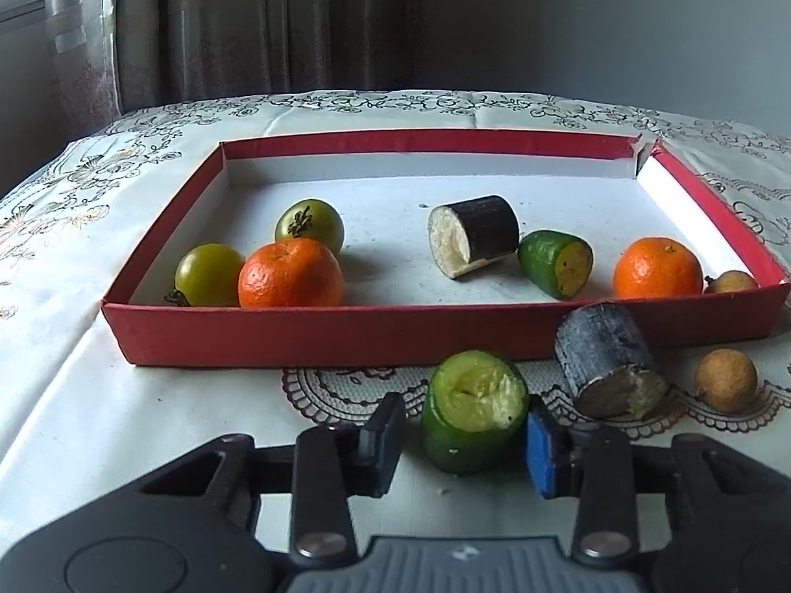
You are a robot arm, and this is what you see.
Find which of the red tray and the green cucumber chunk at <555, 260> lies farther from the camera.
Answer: The red tray
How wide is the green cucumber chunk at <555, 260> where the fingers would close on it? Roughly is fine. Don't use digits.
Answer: Four centimetres
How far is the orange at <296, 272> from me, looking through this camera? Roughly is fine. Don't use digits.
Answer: Eighteen centimetres
